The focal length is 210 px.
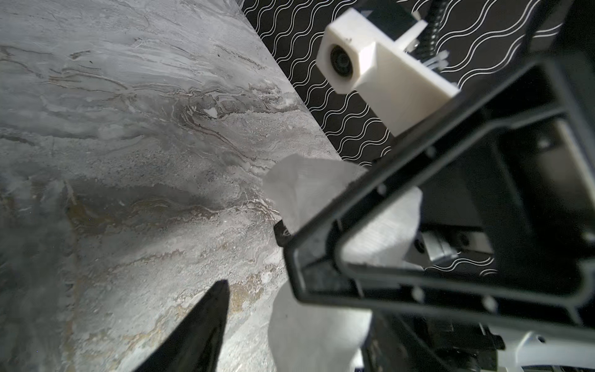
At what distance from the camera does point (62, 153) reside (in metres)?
0.177

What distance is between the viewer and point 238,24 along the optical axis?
49.3 cm

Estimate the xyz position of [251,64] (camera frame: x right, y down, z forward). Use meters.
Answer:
(-0.088, -0.228, 0.452)

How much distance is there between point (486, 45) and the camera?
1.256 feet

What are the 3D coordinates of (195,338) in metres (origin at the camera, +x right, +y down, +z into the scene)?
(-0.032, 0.050, 0.069)

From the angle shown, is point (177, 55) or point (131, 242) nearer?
point (131, 242)

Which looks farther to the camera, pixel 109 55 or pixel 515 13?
pixel 515 13

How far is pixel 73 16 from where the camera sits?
0.234 meters

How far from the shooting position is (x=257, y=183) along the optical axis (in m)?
0.313

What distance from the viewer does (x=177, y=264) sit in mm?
199

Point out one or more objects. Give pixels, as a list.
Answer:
- tissue (315, 321)

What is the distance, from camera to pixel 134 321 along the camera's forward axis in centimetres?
16.2

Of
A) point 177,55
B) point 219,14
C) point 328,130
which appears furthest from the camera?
point 328,130

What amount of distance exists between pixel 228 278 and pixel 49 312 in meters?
0.128

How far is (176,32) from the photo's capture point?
336 mm

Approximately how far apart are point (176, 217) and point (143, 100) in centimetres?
14.0

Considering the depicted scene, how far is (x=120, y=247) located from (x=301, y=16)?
1.937 ft

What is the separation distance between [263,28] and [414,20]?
57.5cm
